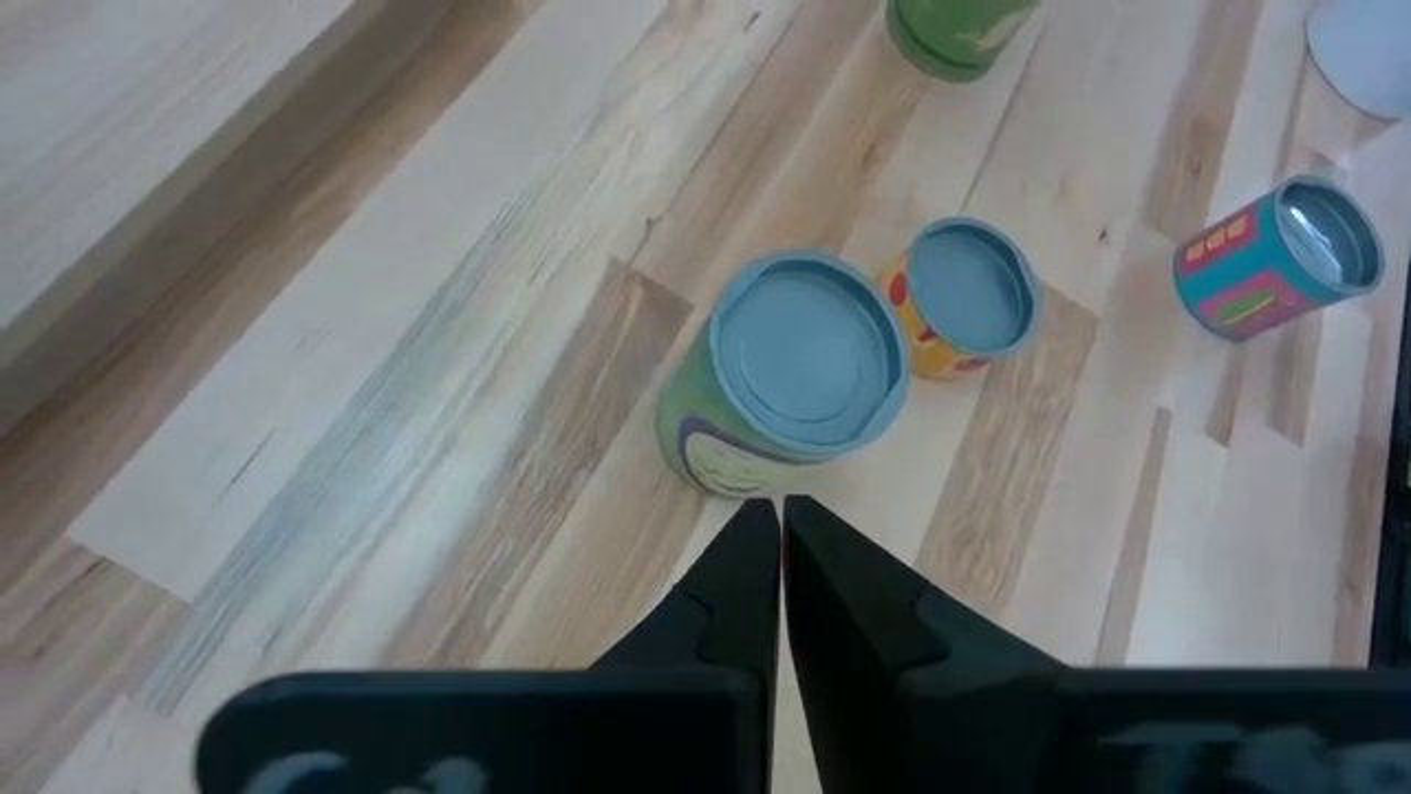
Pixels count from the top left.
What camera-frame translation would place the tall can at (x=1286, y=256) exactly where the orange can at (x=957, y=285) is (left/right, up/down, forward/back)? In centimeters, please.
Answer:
16.3 cm to the left, then 1.8 cm down, then 2.2 cm back
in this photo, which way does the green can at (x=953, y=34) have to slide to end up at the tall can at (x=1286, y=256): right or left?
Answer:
Right
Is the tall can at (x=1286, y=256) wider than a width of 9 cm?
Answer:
Nope
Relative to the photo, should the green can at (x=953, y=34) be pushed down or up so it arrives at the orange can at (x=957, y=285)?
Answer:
Down
